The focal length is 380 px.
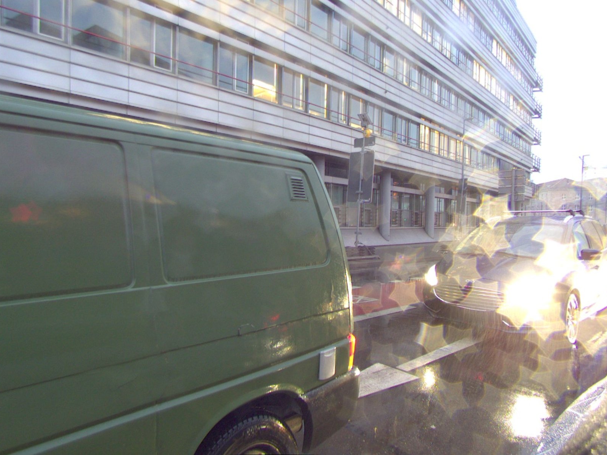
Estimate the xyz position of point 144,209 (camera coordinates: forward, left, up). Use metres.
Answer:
(1.24, 0.54, 0.06)

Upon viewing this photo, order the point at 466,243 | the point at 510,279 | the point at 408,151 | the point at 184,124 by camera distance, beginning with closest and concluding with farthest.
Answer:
the point at 184,124 < the point at 510,279 < the point at 466,243 < the point at 408,151

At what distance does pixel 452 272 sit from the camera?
17.9ft

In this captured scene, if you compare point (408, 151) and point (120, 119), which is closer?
point (120, 119)

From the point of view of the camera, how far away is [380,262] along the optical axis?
50.1ft

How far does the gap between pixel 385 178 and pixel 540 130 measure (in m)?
35.7

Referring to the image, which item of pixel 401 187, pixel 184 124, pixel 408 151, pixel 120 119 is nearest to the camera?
pixel 120 119

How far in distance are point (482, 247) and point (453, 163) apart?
21414 mm

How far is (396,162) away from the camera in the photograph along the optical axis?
832 inches

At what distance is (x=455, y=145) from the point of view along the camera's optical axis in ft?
92.4

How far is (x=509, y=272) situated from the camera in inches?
200

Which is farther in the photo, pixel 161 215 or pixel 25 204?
pixel 161 215

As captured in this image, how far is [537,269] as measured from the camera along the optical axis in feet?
16.4

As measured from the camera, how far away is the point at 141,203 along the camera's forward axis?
54.7 inches

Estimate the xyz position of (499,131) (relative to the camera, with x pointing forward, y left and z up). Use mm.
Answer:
(35148, -17533, 8289)

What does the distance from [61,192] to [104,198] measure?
0.40 feet

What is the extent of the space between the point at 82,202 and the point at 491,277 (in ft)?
16.3

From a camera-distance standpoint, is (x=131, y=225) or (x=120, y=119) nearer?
(x=131, y=225)

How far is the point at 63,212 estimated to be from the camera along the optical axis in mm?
1092

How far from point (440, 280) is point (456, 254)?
74 centimetres

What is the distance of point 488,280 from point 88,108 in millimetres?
4993

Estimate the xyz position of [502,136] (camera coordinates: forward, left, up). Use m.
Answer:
(35.38, -17.92, 7.90)

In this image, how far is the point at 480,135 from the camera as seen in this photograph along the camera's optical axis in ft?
101
